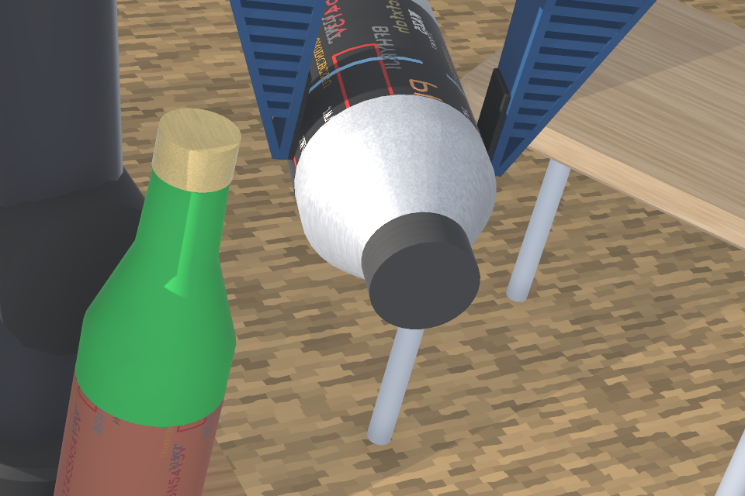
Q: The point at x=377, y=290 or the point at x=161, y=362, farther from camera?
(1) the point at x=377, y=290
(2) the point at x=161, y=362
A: (2)
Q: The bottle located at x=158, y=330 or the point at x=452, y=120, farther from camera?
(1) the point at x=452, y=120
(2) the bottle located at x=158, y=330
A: (2)
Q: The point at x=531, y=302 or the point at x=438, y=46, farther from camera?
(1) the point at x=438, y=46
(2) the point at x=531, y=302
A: (2)
